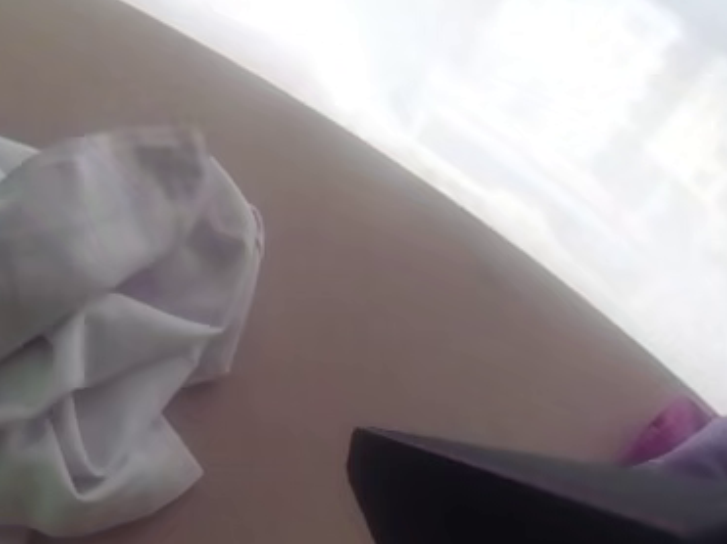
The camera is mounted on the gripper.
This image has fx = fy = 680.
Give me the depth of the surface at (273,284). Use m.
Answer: About 0.379m from the camera.
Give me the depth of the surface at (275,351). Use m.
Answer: About 0.357m from the camera.
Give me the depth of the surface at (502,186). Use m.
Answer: About 0.702m from the camera.
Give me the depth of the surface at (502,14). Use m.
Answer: About 0.587m from the camera.
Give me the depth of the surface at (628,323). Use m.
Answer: About 0.722m from the camera.
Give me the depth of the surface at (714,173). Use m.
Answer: About 0.574m from the camera.
